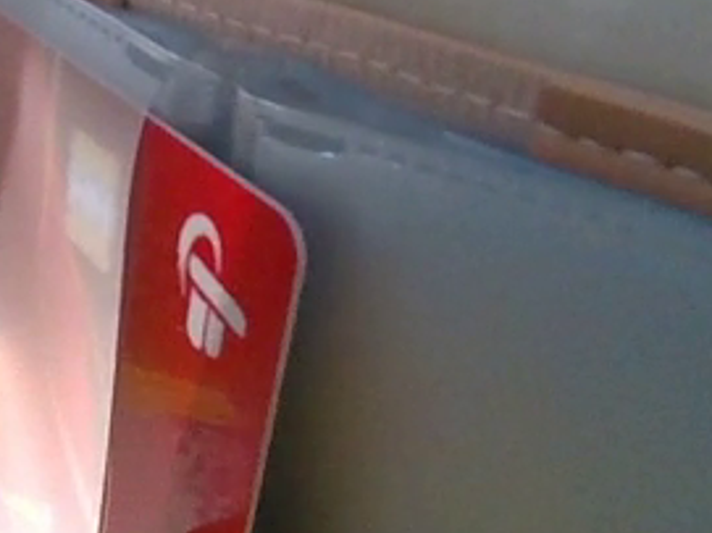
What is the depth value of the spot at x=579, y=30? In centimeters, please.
around 6.9 cm
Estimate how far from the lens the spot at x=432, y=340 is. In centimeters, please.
around 7.5 cm
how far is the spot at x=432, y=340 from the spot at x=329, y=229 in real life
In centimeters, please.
around 1.1 cm
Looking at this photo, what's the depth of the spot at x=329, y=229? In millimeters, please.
around 77 mm
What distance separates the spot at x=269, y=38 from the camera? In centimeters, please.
around 8.4 cm
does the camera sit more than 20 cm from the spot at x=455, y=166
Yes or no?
no
